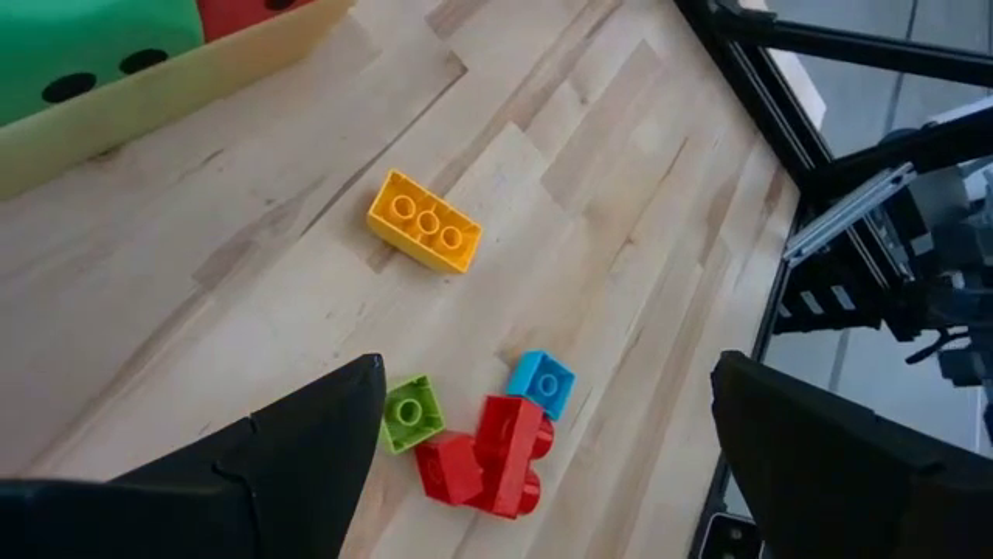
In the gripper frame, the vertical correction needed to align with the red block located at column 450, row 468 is 11.9cm down.
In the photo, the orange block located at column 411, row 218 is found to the left of the gripper.
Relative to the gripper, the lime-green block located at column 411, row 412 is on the left.
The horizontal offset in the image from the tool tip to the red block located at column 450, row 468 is 3.6cm left.
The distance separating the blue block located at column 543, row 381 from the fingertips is 20.6cm.
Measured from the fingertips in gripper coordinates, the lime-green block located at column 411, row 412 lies 5.7cm left, 9.6cm down and 12.6cm forward.
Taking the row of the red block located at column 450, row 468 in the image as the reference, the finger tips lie above it.
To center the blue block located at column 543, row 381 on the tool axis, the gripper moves 1.6cm right and 10.7cm down.
